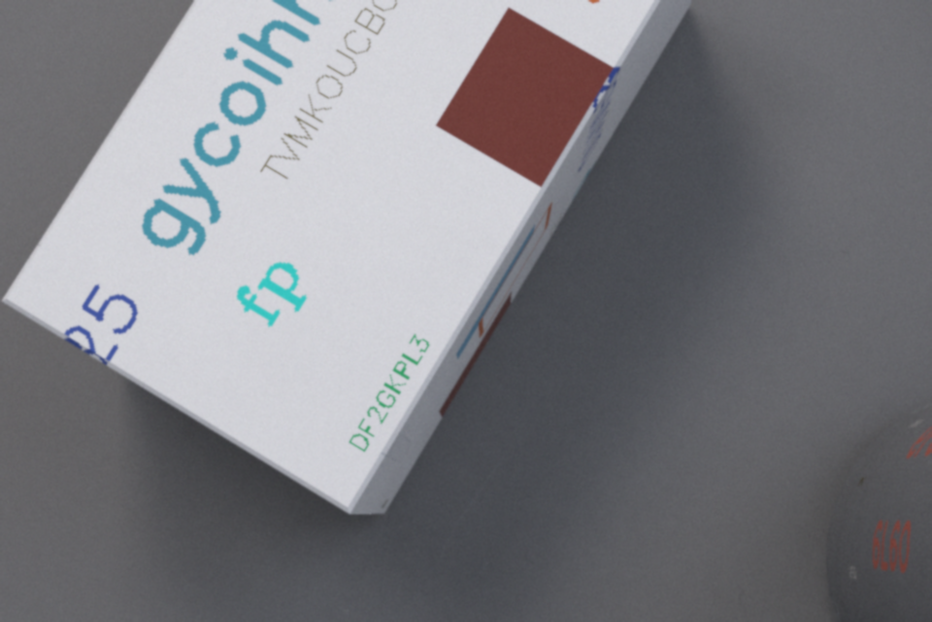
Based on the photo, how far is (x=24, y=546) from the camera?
1.080 ft

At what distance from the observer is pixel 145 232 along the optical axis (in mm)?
255

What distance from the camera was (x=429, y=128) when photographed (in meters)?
0.256

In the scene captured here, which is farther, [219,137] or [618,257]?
[618,257]

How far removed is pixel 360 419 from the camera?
0.820 ft

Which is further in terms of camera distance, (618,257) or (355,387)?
(618,257)

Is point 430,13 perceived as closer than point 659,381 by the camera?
Yes

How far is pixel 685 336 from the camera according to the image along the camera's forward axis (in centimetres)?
33.3

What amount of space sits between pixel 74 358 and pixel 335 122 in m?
0.109

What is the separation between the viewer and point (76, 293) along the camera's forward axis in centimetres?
25.3

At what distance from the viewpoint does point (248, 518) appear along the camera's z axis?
329 mm

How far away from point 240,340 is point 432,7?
0.065 meters

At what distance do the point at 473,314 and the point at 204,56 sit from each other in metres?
0.063

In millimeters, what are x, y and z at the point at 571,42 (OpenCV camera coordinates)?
(18, -45, 258)

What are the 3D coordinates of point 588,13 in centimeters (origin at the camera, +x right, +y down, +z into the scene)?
(2.1, -5.0, 25.8)

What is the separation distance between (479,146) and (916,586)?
10.3 cm

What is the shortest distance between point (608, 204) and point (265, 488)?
3.82 inches

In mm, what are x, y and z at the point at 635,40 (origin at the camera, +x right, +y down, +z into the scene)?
(29, -46, 258)

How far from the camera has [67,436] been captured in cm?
33.2

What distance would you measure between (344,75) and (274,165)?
19 mm

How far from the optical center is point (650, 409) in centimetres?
33.1
